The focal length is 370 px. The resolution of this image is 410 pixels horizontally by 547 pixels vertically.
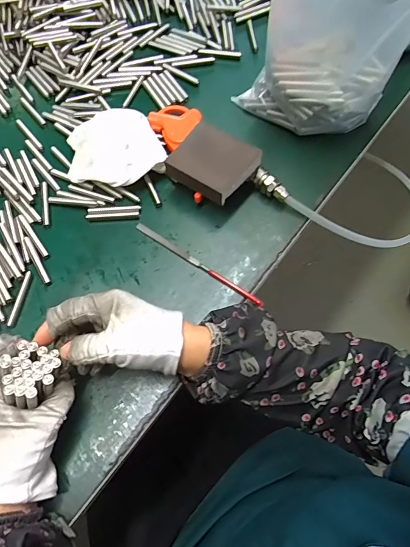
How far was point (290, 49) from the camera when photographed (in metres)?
0.420

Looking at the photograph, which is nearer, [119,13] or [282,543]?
[282,543]

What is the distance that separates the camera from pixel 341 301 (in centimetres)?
123.6

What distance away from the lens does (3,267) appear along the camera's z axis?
0.385m

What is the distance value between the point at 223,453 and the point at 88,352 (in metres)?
0.327

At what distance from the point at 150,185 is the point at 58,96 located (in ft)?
0.650

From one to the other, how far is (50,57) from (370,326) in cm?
115.0

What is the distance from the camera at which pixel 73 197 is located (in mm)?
419

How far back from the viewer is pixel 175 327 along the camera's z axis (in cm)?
30.1

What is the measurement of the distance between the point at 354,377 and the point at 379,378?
0.020 meters

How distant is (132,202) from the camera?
42.1 cm

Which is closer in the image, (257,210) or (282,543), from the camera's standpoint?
(282,543)

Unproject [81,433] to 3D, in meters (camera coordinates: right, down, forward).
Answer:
(-0.111, 0.144, 0.336)

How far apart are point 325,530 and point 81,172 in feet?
1.304

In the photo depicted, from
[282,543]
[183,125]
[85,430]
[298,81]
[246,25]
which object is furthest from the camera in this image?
[246,25]

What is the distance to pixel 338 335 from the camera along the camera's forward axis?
0.339 metres

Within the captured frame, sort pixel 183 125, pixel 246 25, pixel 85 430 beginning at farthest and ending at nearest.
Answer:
pixel 246 25 → pixel 183 125 → pixel 85 430

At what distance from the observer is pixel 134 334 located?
0.287 m

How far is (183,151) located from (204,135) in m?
0.031

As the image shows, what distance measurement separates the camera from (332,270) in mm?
1197

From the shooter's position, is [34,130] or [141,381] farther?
[34,130]

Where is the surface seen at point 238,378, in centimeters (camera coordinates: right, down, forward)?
(2.7, 8.6, 30.6)

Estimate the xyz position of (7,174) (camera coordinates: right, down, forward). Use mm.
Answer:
(-232, -117, 431)
